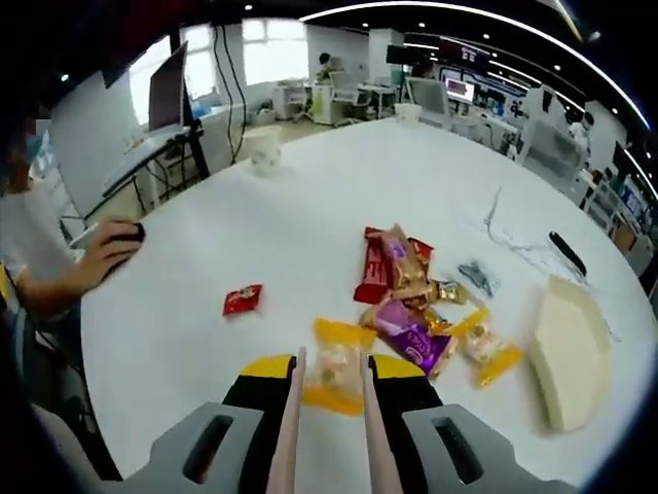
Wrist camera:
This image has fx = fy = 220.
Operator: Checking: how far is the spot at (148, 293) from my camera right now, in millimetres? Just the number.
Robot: 199
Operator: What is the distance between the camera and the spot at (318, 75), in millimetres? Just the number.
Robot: 2957
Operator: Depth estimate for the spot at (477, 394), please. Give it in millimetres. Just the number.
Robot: 127
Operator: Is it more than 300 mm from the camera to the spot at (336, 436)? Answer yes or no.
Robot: No
